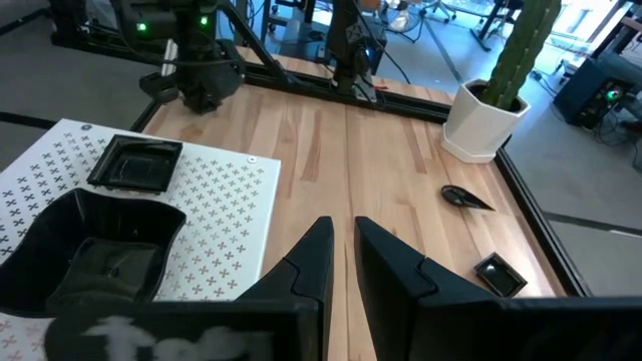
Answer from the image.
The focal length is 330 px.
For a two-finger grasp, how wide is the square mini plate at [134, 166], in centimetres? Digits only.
6.3
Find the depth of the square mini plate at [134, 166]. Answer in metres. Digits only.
0.294
